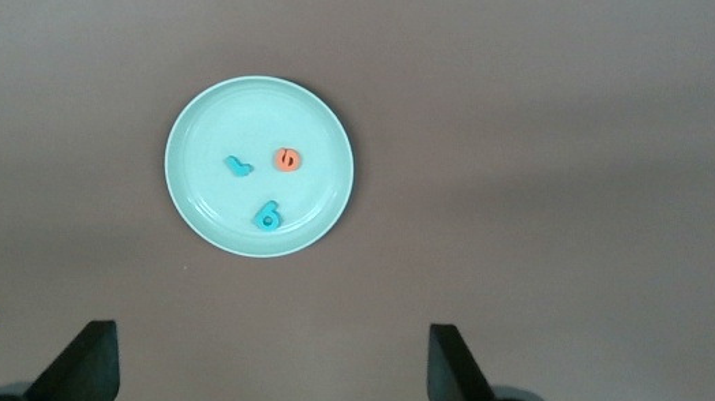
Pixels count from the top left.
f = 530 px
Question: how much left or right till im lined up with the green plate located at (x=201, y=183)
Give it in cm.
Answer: 10.8 cm left.

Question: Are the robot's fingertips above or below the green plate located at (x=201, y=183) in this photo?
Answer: Below.

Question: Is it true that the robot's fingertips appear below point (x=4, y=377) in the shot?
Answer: No.

